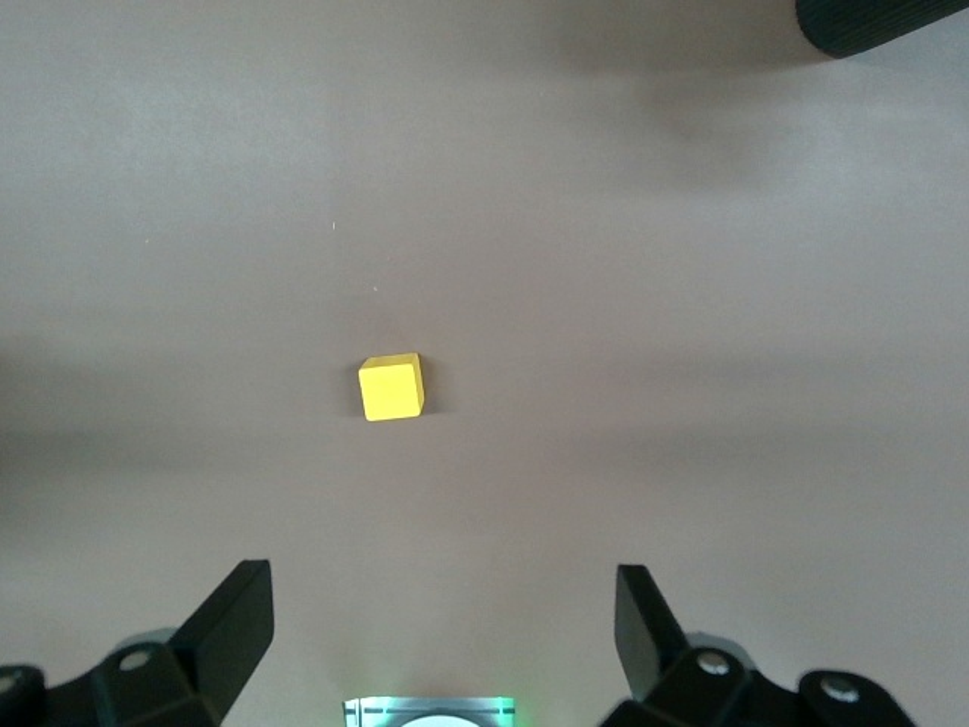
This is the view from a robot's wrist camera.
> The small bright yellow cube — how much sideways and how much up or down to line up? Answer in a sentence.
Adjust 2.8 inches left and 0.0 inches up.
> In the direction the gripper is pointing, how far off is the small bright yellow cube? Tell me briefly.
Approximately 14.2 inches.
